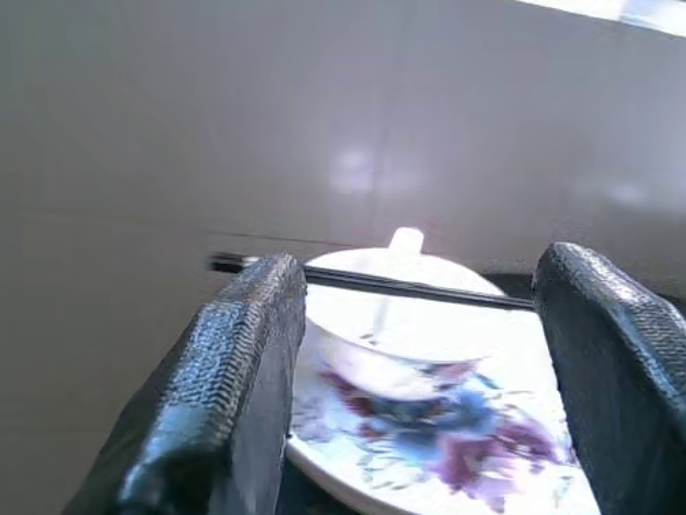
Give the pixel coordinates of the floral plate. Answer: (442, 463)
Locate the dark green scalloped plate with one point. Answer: I can't find the dark green scalloped plate in this picture.
Next: the spot at (603, 59) or the spot at (548, 493), which is closer to the camera? Answer: That would be the spot at (548, 493).
